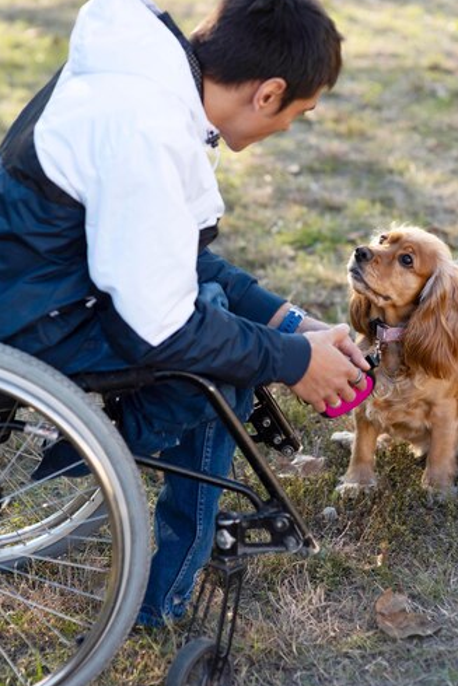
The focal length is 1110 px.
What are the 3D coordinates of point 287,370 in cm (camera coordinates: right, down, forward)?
(13, 6, 238)

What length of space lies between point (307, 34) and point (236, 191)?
131 inches

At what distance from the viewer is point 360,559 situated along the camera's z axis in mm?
3034

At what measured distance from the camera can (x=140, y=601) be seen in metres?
2.34

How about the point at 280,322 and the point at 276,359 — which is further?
the point at 280,322

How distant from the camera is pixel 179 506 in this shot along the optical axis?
2.68 m

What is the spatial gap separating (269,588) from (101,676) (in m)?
0.54

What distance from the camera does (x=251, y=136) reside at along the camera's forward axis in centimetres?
252

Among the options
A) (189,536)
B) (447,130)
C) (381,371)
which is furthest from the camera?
(447,130)

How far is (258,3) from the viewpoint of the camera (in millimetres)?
2349

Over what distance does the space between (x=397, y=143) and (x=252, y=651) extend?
4.10 metres

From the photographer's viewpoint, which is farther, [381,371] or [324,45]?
[381,371]

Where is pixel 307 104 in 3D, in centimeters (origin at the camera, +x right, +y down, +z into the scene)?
(18, -53, 248)

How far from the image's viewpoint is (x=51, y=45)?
8.38 metres

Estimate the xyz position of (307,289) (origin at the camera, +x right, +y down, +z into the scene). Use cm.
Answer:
(32, -22, 461)

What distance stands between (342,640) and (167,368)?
88cm

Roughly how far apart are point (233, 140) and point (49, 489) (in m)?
1.32

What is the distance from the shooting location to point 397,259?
130 inches

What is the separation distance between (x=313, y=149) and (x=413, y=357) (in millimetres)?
3156

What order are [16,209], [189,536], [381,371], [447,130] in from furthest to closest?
[447,130] → [381,371] → [189,536] → [16,209]

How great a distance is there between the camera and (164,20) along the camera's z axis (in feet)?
7.70

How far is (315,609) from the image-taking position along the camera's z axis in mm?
2820

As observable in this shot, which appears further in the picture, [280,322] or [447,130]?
[447,130]
